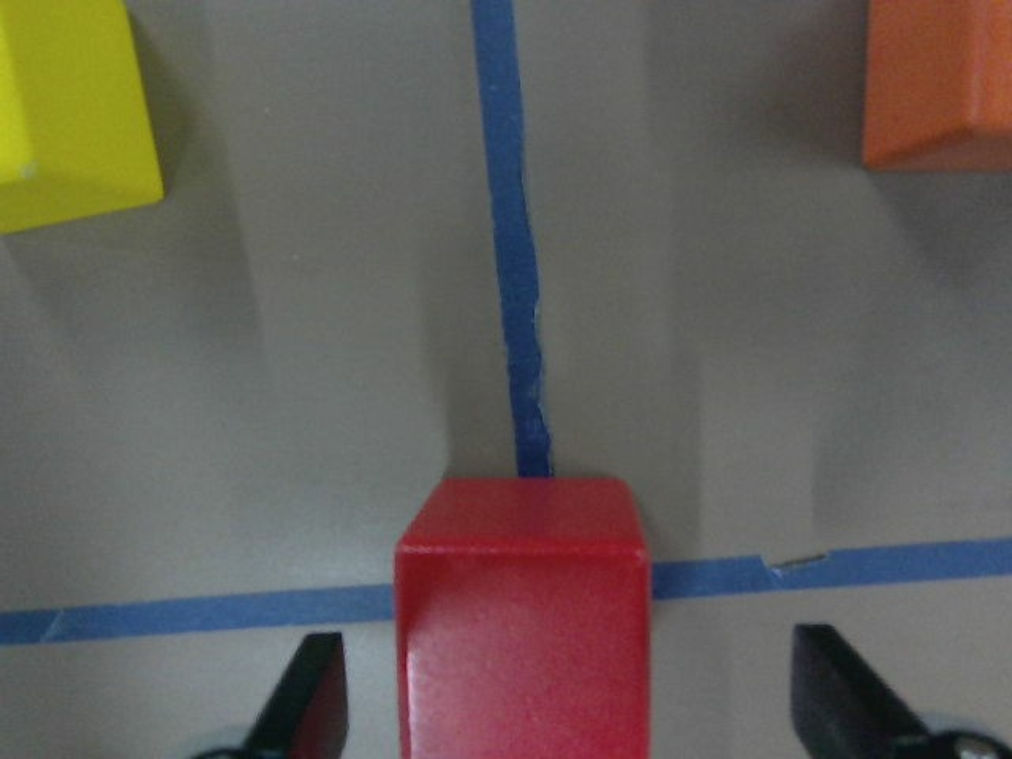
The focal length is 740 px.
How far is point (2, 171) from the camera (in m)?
0.136
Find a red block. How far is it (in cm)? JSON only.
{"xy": [522, 584], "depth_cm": 14.0}
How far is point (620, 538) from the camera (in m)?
0.142
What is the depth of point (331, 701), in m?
0.135
